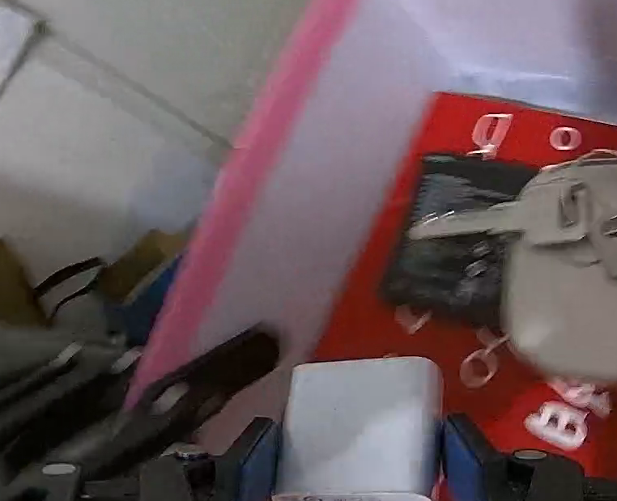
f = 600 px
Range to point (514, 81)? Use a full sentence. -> From where the picture was taken, point (514, 81) is about 0.24 m away.
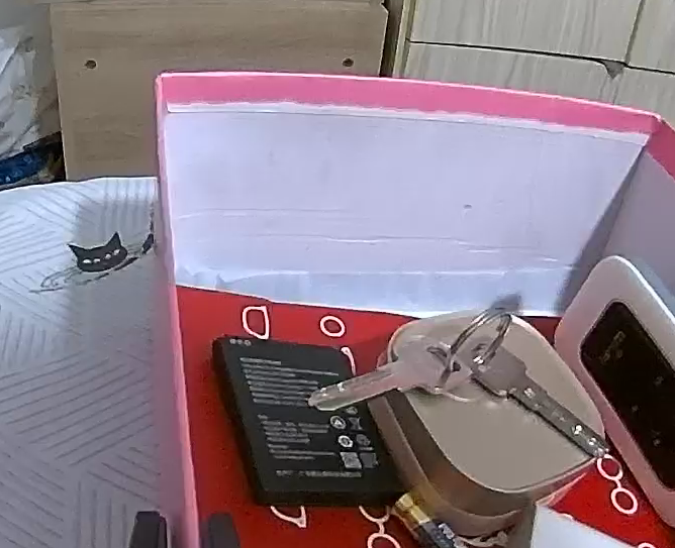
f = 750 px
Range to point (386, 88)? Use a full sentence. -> From where the picture was taken, point (386, 88) is about 0.26 m away.
